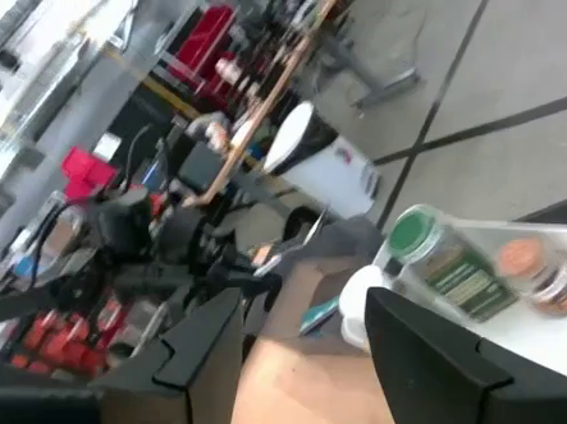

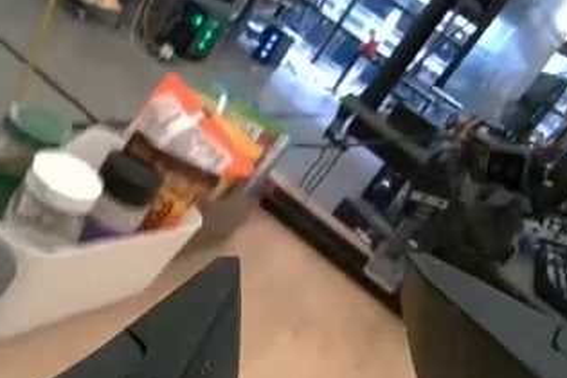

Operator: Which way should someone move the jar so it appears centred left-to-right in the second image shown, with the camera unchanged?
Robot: right
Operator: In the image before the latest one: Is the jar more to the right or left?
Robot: right
